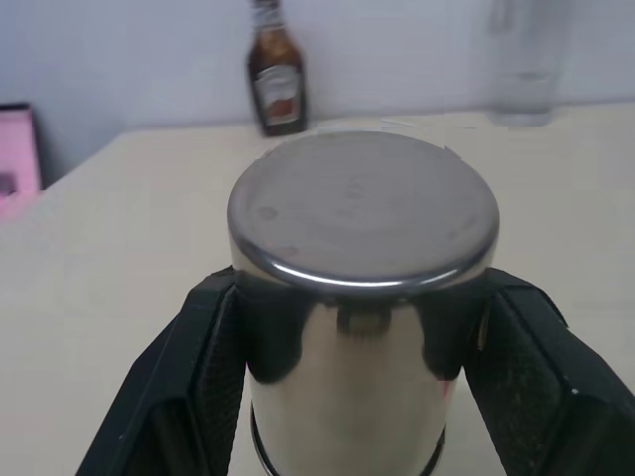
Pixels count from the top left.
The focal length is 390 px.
From this vantage point, how far off is point (534, 299)? I need it in m. A rough figure will do. Answer in JSON. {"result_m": 0.07}
Measure the straight-line distance from point (241, 182) to point (261, 302). I need it in m. A rough figure will do. Answer in JSON. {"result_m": 0.03}
Is point (293, 240) more than 0.03 metres from where the picture was taken? Answer in JSON. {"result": true}
what depth is point (284, 428) at
I need it in m. A rough figure will do. Answer in JSON. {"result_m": 0.09}
Quick check: how far is point (293, 240) from point (389, 166)? I need it in m. A rough figure will do. Answer in JSON. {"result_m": 0.03}
At what distance from the camera does point (500, 340) appear? I need it in m. A rough figure will do. Answer in JSON. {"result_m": 0.07}
